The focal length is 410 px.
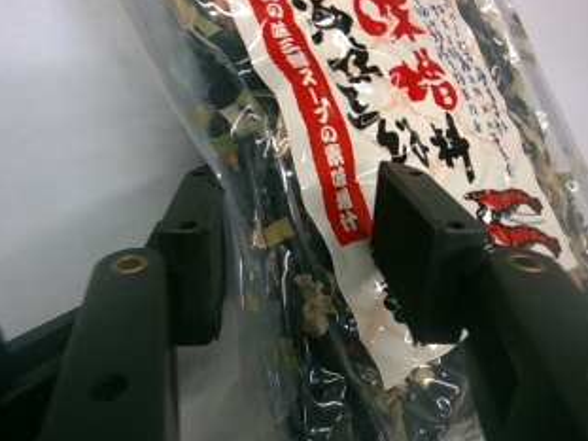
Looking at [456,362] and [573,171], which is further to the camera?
[573,171]

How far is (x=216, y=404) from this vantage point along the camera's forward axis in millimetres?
102

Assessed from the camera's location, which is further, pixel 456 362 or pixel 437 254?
pixel 456 362

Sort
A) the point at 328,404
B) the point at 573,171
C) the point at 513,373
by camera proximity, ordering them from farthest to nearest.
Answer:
the point at 573,171 > the point at 328,404 > the point at 513,373

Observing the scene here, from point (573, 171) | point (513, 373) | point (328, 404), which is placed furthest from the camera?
point (573, 171)

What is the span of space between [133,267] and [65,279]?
2.9 cm

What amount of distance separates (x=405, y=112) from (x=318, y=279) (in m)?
0.05

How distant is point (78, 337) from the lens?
5.3 centimetres

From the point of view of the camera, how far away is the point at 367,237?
0.10 meters

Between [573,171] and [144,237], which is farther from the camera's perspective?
[573,171]

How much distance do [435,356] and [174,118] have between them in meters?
0.09

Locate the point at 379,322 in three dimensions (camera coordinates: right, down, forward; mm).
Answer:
(18, 22, 91)

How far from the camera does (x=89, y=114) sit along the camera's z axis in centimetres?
9.8

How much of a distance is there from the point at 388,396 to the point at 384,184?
4.6 cm

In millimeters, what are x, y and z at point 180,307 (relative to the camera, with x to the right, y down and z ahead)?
(-21, 16, 75)

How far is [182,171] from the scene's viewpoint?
0.10 meters

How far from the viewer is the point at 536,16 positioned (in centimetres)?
21.7

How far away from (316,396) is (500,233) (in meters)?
0.07

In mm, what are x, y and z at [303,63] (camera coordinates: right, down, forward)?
(2, -39, 101)

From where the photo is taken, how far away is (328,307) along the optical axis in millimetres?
89

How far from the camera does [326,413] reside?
0.280ft

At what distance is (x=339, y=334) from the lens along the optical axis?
8.8 centimetres
